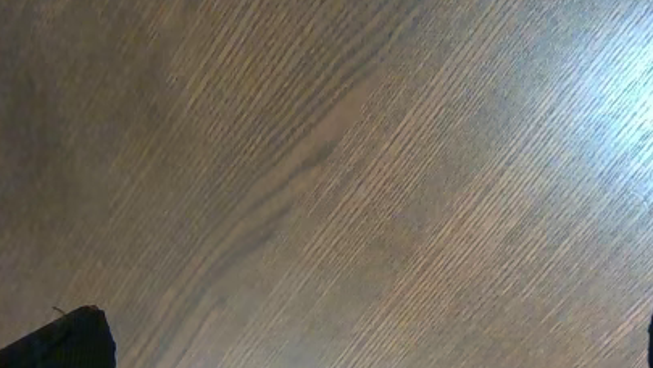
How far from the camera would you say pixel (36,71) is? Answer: ~24.7 centimetres
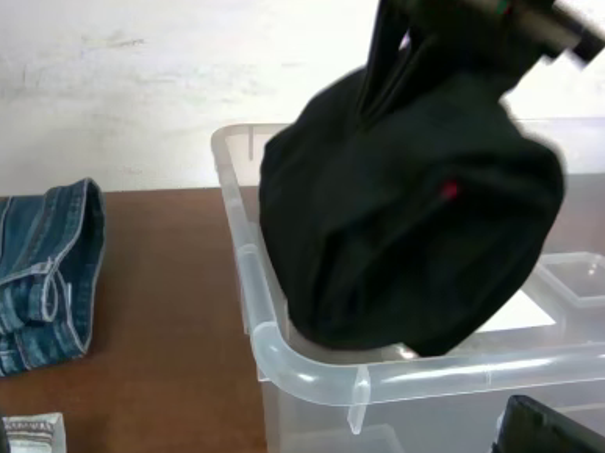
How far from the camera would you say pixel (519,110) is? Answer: ~68.7 centimetres
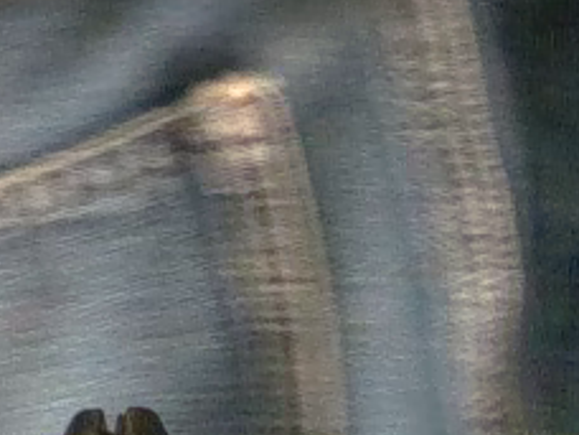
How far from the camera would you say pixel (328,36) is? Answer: ~16.8 centimetres
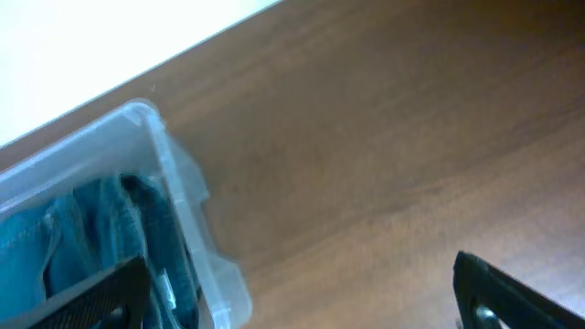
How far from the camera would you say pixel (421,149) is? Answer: ~39.3 centimetres
